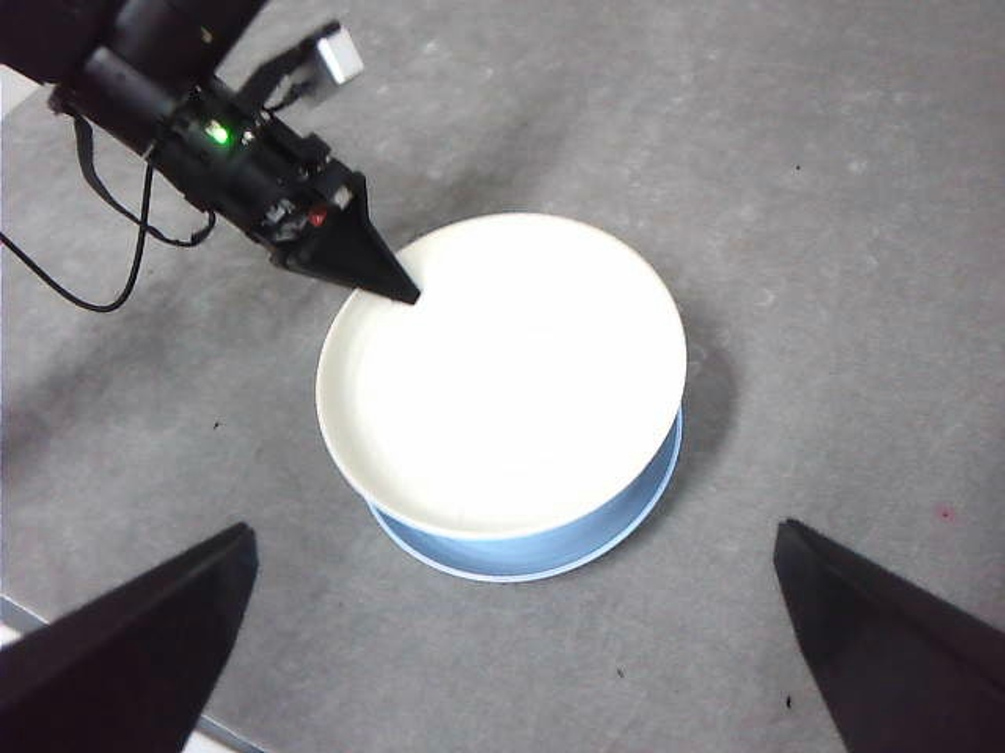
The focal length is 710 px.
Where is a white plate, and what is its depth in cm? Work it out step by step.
Location: (503, 377)
Opposite edges: (317, 375), (683, 375)
Apparent size = 683 - 317 = 366 px
Real size ≈ 19.4 cm
Distance from the camera = focal length * real size / apparent size = 710 * 19.4 / 366 = 37.6 cm
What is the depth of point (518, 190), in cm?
56.8
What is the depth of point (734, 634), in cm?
36.6
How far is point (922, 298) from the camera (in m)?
0.453
